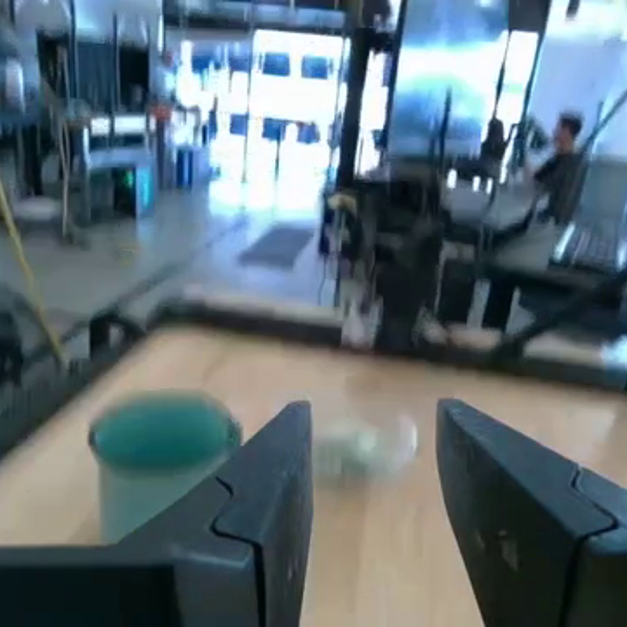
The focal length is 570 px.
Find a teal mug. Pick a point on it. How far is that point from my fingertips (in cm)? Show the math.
Where the fingertips would meet: at (370, 418), depth ≈ 11.0 cm
Teal mug: at (164, 438), depth ≈ 49.4 cm
Forward = object depth - fingertip depth = 49.4 - 11.0 = 38.4 cm
Right of the fingertips ≈ -14.5 cm
Down from the fingertips ≈ 8.5 cm
Distance = sqrt(forward^2 + right^2 + down^2) = sqrt(38.4^2 + (-14.5)^2 + 8.5^2) = 41.9 cm
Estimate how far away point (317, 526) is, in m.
0.499
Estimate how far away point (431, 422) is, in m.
0.693
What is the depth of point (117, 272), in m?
3.451
